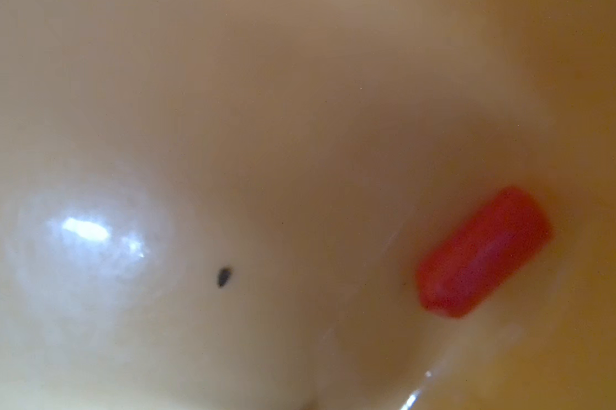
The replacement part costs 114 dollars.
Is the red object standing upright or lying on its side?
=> Lying on its side
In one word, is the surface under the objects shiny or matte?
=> Shiny
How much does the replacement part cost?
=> The replacement part costs 114 dollars.
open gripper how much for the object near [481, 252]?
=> 0.015 m.
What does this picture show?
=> A red, roughly cylindrical object and a tiny dark speck lie on a glossy tan surface with a bright reflection on the left.
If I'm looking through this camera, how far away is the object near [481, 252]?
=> 0.077 m.
